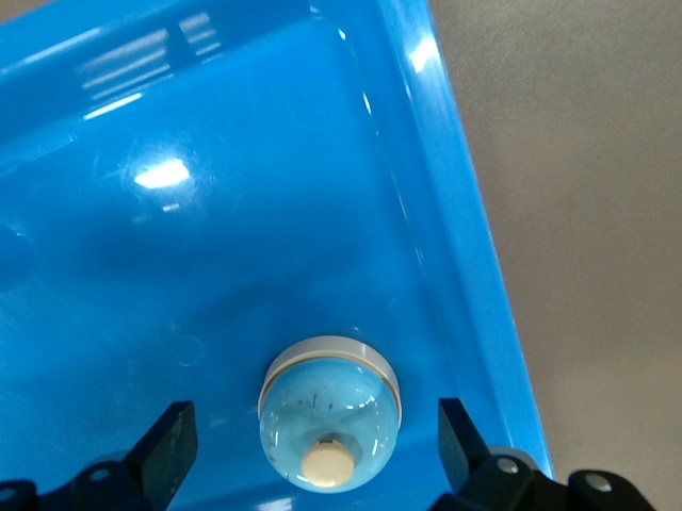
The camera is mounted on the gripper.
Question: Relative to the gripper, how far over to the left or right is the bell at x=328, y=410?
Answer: My estimate is 0.5 cm right.

